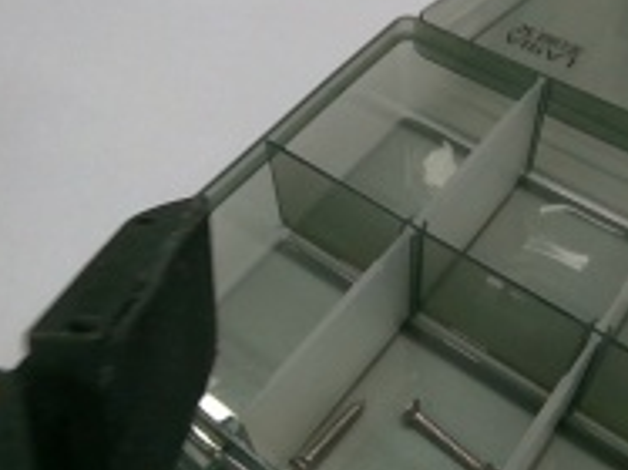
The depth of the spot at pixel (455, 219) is 19 cm.
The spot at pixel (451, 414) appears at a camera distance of 19 cm.
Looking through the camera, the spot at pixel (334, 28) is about 28 cm away.
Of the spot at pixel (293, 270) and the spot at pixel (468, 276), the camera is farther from the spot at pixel (293, 270).
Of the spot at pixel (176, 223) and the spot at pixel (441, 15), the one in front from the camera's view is the spot at pixel (176, 223).
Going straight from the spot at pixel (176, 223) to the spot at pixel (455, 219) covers 11 cm.
